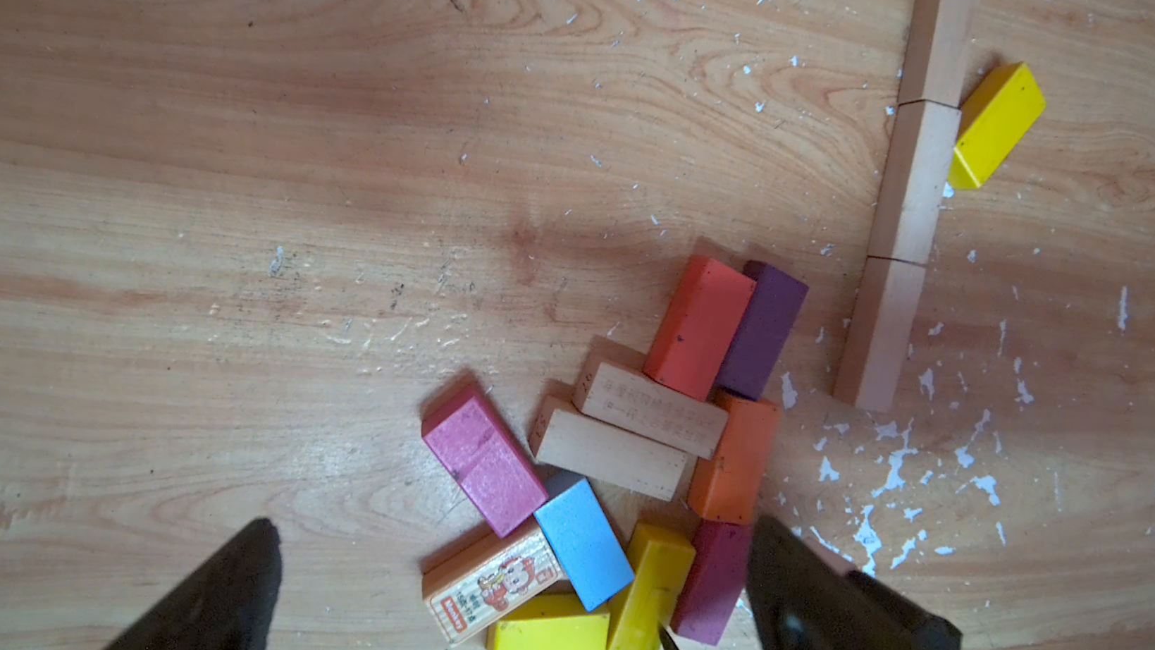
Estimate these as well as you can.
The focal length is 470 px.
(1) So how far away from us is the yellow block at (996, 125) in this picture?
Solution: 25.0 centimetres.
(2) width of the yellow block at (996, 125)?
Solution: 3.5 centimetres.
